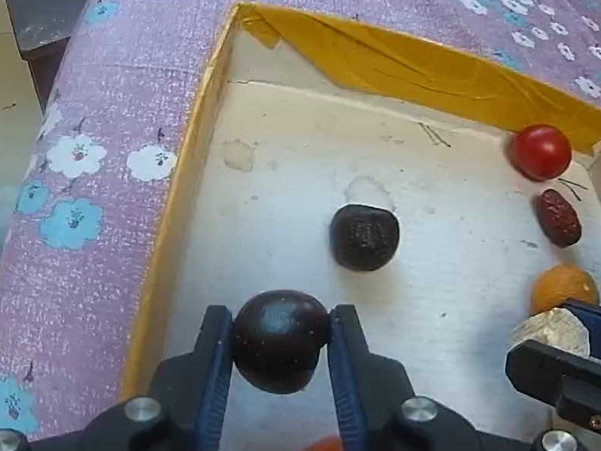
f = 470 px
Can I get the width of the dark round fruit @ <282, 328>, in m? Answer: 0.023
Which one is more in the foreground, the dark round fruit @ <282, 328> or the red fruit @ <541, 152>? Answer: dark round fruit
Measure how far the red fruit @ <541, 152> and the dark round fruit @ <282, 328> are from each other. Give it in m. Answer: 0.171
